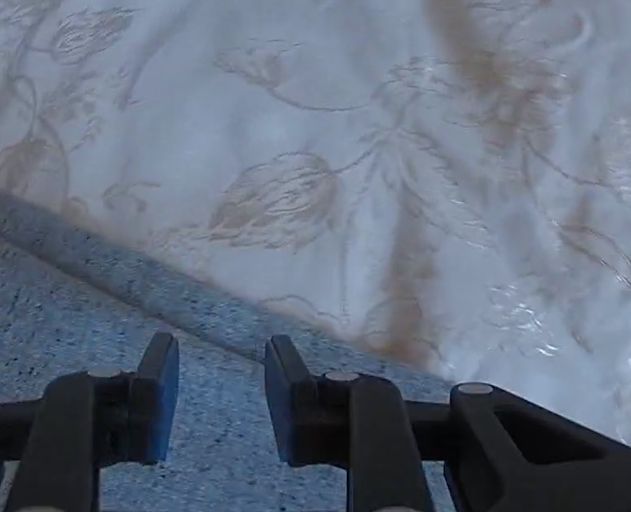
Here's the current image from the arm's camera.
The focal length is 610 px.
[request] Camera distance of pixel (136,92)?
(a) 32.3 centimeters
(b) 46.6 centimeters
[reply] (a) 32.3 centimeters
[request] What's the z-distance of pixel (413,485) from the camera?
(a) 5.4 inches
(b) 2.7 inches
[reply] (b) 2.7 inches
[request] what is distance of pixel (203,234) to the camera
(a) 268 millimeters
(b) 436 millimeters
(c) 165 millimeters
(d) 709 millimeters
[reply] (a) 268 millimeters
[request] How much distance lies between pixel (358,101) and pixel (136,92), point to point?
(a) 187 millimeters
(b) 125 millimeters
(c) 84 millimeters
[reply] (b) 125 millimeters
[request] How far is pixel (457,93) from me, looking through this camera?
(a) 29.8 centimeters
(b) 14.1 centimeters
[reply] (a) 29.8 centimeters
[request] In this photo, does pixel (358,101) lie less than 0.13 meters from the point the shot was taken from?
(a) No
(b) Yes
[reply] (a) No
